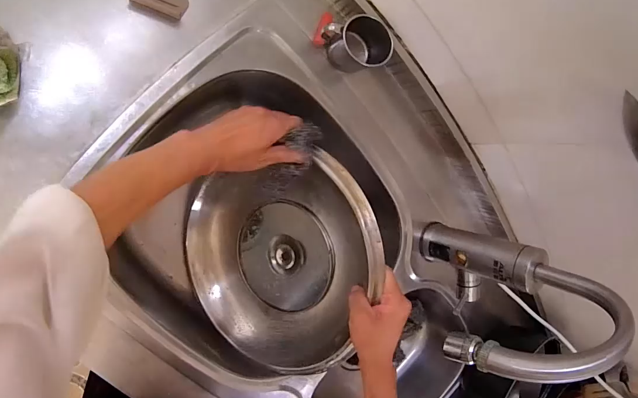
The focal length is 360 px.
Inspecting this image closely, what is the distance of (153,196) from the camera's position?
0.276 meters

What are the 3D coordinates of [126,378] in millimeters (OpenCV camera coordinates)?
(-250, 231, 379)

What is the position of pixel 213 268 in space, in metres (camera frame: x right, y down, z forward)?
(-0.158, 0.104, 0.520)

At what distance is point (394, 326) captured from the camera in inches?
14.49

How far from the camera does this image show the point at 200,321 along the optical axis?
0.546m

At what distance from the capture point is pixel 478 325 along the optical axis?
61.6 cm

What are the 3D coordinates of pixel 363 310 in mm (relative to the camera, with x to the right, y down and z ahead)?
(49, 121, 378)

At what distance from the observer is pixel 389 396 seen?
355mm

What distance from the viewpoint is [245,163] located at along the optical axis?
36.2 cm

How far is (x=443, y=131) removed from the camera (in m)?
0.513

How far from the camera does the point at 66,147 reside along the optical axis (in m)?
0.338

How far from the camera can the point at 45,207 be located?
18.2cm
